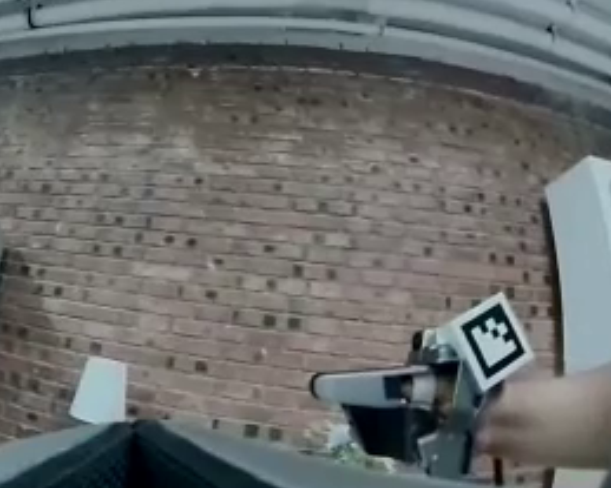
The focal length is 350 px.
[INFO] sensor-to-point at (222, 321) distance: 1.14 metres
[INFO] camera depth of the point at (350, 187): 1.40 metres
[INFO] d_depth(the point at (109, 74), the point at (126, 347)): 0.33 metres
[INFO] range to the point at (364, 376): 0.32 metres
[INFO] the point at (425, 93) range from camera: 1.65 metres
